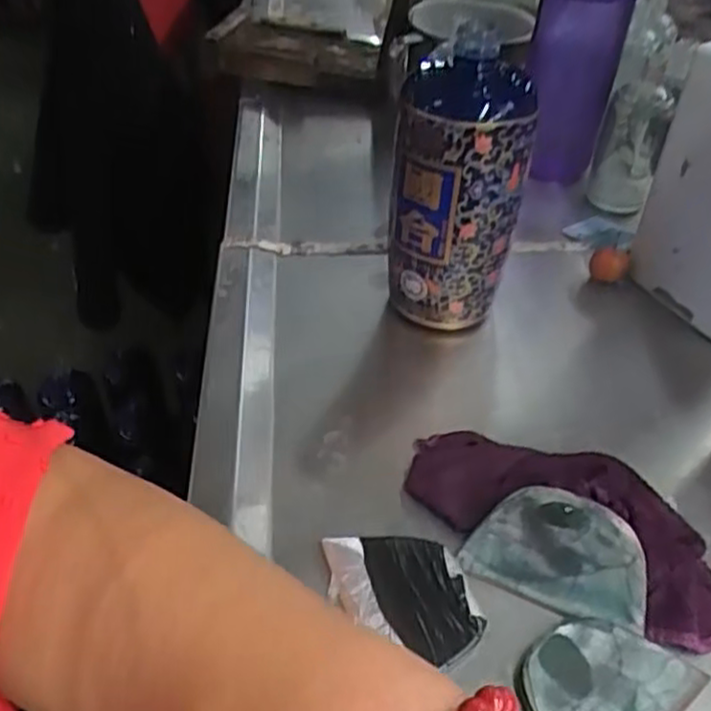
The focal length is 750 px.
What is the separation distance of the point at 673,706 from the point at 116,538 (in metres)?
0.248

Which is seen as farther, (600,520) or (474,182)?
(474,182)

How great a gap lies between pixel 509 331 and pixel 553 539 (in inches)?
8.78

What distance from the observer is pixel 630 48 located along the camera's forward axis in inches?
27.81

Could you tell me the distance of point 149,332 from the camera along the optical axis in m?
1.197

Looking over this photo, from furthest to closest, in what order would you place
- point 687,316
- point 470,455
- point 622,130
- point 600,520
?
point 622,130 > point 687,316 > point 470,455 > point 600,520

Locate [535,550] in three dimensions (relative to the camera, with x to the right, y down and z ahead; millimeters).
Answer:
(87, 95, 367)

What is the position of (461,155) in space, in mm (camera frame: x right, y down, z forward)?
(61, -115, 437)

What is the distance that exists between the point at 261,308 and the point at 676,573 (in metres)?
0.322

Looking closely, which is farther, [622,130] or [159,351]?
[159,351]

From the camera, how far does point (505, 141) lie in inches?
17.10

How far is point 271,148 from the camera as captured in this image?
2.443ft

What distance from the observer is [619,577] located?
1.162ft

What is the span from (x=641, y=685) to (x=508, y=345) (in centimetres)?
27.4

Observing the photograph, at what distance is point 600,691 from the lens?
32.3cm

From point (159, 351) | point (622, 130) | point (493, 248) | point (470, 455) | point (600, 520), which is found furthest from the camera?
point (159, 351)

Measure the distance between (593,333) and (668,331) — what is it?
52mm

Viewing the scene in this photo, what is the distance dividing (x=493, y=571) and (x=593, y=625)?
5.1 cm

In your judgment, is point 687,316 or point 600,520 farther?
point 687,316

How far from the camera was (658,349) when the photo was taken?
1.798 feet

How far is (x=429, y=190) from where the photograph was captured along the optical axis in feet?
1.497

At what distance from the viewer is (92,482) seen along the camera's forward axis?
26.6 centimetres

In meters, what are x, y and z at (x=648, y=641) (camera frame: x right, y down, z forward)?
(0.133, 0.130, 0.343)
